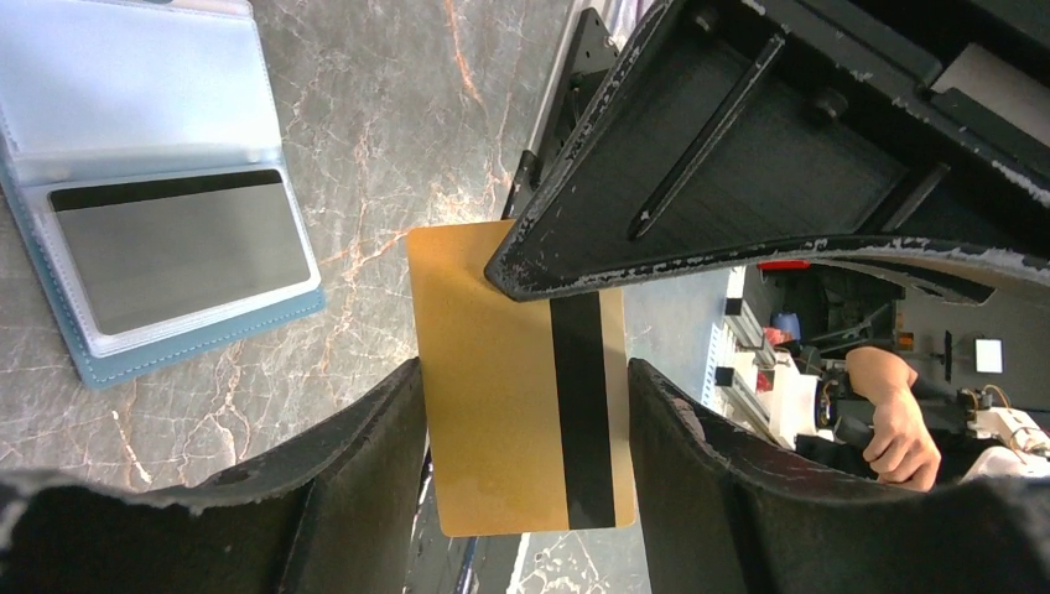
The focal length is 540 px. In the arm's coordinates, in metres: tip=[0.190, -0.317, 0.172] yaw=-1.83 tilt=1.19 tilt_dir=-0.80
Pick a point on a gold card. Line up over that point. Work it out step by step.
Gold card: pixel (520, 396)
Going straight down, the gripper lands at: (526, 365)
Offset right in the picture: about -0.010 m
Offset up in the picture: about -0.007 m
Picture right, in the arm's axes = (cos(yaw), sin(yaw)) = (cos(-1.83), sin(-1.83)) = (-0.256, -0.967)
Picture up, in the arm's axes = (-sin(yaw), cos(yaw)) = (0.967, -0.256)
Move = offset right * picture right + offset up * picture up = -0.010 * (-0.256, -0.967) + (-0.007) * (0.967, -0.256) = (-0.004, 0.011) m
New position = tip + move = (0.190, -0.317) + (-0.004, 0.011) = (0.186, -0.306) m
Distance to move = sqrt((-0.004)^2 + 0.011^2) = 0.012 m
Lined up before moving (within 0.02 m)? 0.012 < 0.02, so yes
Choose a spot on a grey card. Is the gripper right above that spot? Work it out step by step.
Grey card: pixel (180, 254)
Going straight down, the gripper lands at: (526, 365)
Offset right in the picture: about -0.037 m
Offset up in the picture: about 0.040 m
Picture right, in the arm's axes = (cos(yaw), sin(yaw)) = (cos(-1.83), sin(-1.83)) = (-0.256, -0.967)
Picture up, in the arm's axes = (-sin(yaw), cos(yaw)) = (0.967, -0.256)
Move = offset right * picture right + offset up * picture up = -0.037 * (-0.256, -0.967) + 0.040 * (0.967, -0.256) = (0.048, 0.026) m
New position = tip + move = (0.190, -0.317) + (0.048, 0.026) = (0.238, -0.291) m
Distance to move = sqrt(0.048^2 + 0.026^2) = 0.055 m
Lined up (within 0.02 m)? 0.055 >= 0.02, so no
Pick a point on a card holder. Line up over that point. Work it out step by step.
Card holder: pixel (187, 350)
Going straight down, the gripper lands at: (526, 365)
Offset right in the picture: about -0.031 m
Offset up in the picture: about 0.000 m
Picture right, in the arm's axes = (cos(yaw), sin(yaw)) = (cos(-1.83), sin(-1.83)) = (-0.256, -0.967)
Picture up, in the arm's axes = (-sin(yaw), cos(yaw)) = (0.967, -0.256)
Move = offset right * picture right + offset up * picture up = -0.031 * (-0.256, -0.967) + 0.000 * (0.967, -0.256) = (0.008, 0.030) m
New position = tip + move = (0.190, -0.317) + (0.008, 0.030) = (0.198, -0.287) m
Distance to move = sqrt(0.008^2 + 0.030^2) = 0.031 m
Lined up before moving (within 0.02 m)? 0.031 >= 0.02, so no
